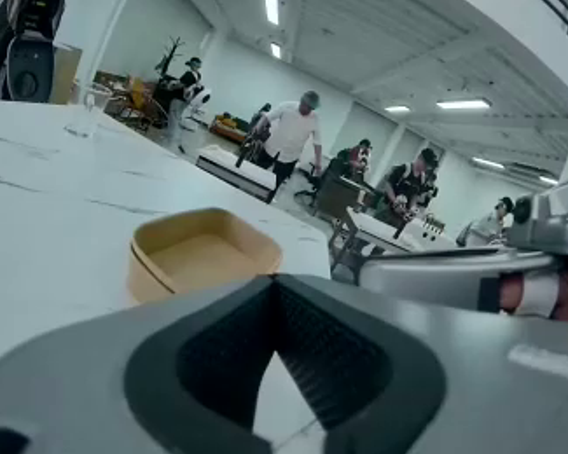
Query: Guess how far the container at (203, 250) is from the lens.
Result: The container at (203, 250) sits about 329 mm away.
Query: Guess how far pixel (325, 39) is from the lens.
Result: Pixel (325, 39) sits about 3673 mm away.
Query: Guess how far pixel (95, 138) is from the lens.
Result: Pixel (95, 138) sits about 431 mm away.
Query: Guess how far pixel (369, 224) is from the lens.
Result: Pixel (369, 224) sits about 2233 mm away.
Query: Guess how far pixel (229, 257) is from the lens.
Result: Pixel (229, 257) sits about 344 mm away.
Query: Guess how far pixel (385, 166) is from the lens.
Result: Pixel (385, 166) sits about 5009 mm away.
